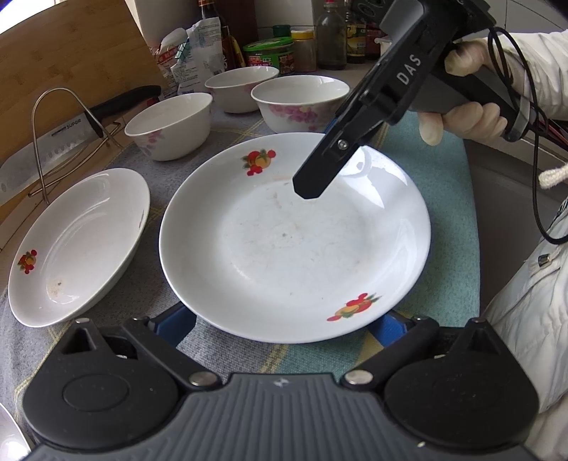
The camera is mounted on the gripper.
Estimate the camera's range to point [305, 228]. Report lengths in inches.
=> 7.7 in
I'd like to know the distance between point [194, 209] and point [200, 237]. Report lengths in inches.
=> 1.0 in
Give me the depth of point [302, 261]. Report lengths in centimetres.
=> 17.7 cm
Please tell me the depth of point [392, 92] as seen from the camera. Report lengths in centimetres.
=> 9.8 cm
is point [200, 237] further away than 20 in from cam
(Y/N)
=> N
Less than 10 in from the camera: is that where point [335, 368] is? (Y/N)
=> Y
